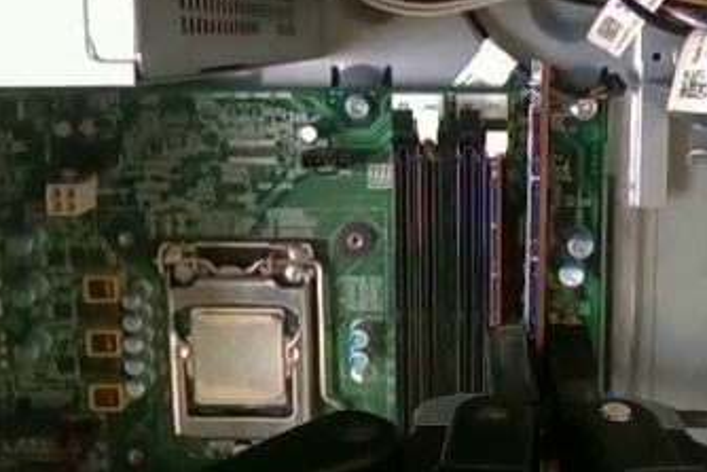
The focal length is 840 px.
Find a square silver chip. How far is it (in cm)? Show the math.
Location: (240, 343)
Endpoints: (239, 307), (239, 407)
Size in pixels = 407 - 307 = 100 px
Physical size: about 3.4 cm
Distance from the camera = focal length * physical size / size in pixels = 840 * 3.4 / 100 = 28.6 cm
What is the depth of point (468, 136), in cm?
25.8
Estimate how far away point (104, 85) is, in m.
0.12
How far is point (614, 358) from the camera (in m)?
0.29
